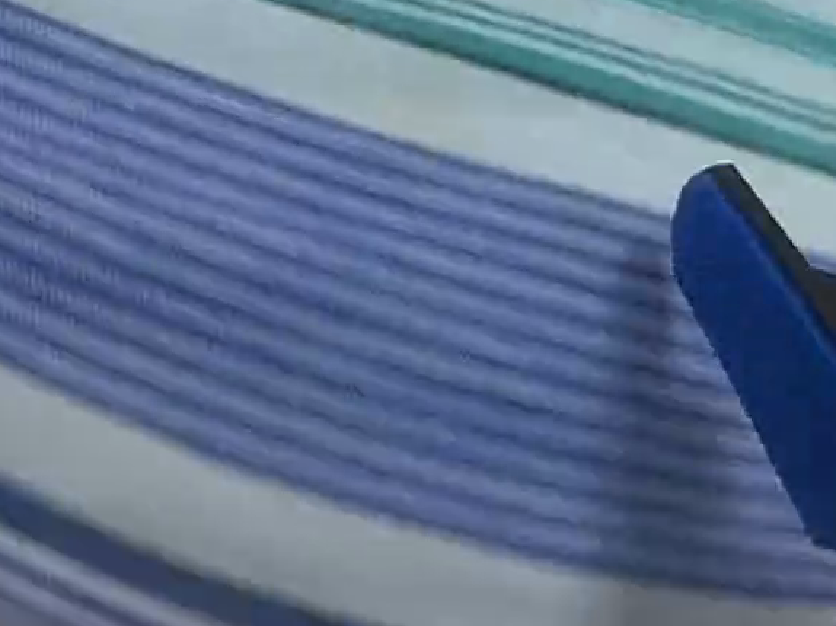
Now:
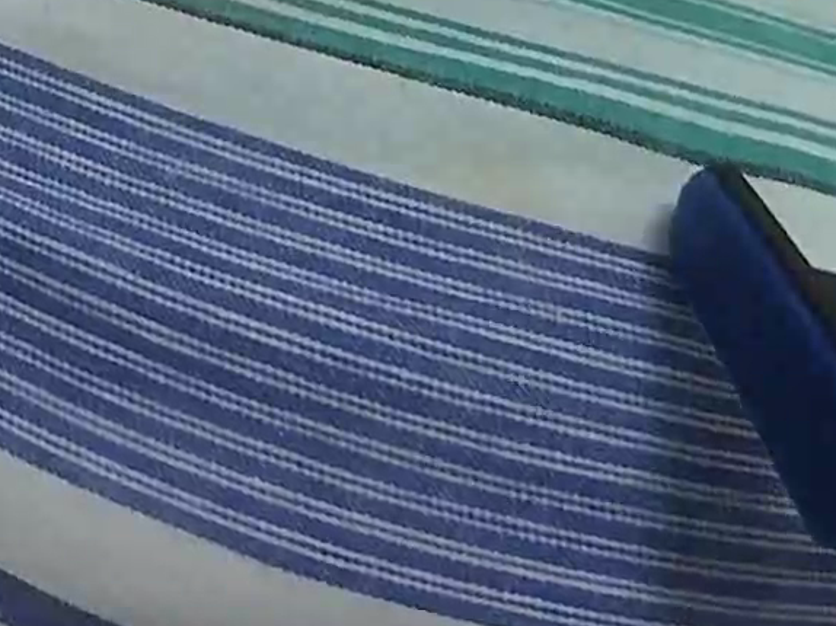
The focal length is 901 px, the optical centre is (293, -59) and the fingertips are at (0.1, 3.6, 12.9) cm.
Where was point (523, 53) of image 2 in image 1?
[456, 7]
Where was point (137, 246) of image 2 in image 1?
[101, 172]
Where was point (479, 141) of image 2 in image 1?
[412, 85]
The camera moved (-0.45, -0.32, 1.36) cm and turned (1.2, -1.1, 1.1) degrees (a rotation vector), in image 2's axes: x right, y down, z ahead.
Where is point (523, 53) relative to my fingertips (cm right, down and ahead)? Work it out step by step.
In image 1: (456, 7)
Lens distortion: too large to triangulate
Estimated depth ≈ 12.8 cm
Right of the camera = (x − centre x) × depth / focal length = (523 − 293) × 12.8 / 901 = 3.3 cm
Down from the camera = (y − centre y) × depth / focal length = (53 − (-59)) × 12.8 / 901 = 1.6 cm
Offset = (right, down, depth) − fingertips = (3.3, 1.6, 12.8) − (0.1, 3.6, 12.9) = (3.2, -2.0, -0.1) cm
Between the fingers? no
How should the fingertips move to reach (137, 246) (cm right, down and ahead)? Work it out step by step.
In image 1: (101, 172)
Lens distortion: too large to triangulate
Estimated depth ≈ 11.0 cm
Right of the camera ≈ -2.0 cm
Down from the camera ≈ 3.9 cm
Offset = (right, down, depth) − fingertips = (-2.0, 3.9, 11.0) − (0.1, 3.6, 12.9) = (-2.1, 0.3, -1.9) cm
Between the fingers? maybe
